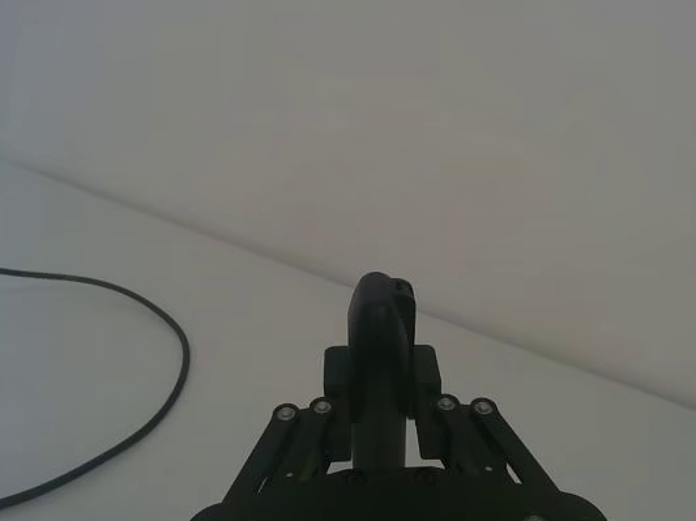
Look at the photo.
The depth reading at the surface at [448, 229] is thirty-five centimetres.
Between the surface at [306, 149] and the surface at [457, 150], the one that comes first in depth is the surface at [457, 150].
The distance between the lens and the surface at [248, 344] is thirty centimetres.
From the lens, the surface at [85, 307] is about thirty-two centimetres away.
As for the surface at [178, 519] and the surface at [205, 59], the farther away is the surface at [205, 59].
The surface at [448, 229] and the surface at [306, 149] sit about twelve centimetres from each other.
